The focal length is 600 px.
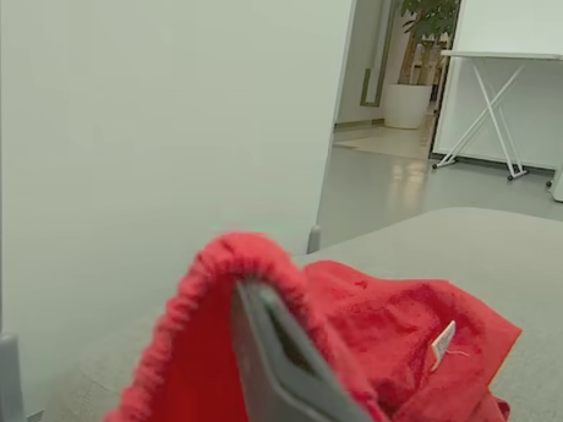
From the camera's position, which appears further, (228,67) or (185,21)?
(228,67)

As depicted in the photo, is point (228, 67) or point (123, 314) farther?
point (228, 67)

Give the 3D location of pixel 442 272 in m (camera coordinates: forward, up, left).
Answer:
(0.861, -0.081, -0.198)

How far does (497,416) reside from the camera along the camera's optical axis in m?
0.47

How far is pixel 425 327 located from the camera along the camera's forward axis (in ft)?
1.51

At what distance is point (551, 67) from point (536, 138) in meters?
0.38

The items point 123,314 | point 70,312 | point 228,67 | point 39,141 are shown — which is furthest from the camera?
point 228,67

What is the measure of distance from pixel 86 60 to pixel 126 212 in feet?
0.82

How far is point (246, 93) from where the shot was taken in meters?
1.17

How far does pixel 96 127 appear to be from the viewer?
0.85 metres

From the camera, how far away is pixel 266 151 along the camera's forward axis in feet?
4.18

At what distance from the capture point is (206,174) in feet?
3.65

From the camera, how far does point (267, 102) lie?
1.24 m

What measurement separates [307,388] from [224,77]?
3.449 ft

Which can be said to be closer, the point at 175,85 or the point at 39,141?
the point at 39,141

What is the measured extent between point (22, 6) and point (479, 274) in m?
0.67

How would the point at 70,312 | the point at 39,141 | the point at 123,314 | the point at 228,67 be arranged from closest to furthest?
1. the point at 39,141
2. the point at 70,312
3. the point at 123,314
4. the point at 228,67

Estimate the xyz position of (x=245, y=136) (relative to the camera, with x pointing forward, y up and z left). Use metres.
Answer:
(1.197, 0.141, 0.069)

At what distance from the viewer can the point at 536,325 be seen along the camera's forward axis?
716mm

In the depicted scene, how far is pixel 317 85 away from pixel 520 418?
0.98 meters

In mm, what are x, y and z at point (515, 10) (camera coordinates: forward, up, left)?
(3905, 1092, -1237)

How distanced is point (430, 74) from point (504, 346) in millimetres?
4795

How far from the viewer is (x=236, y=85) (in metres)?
1.14
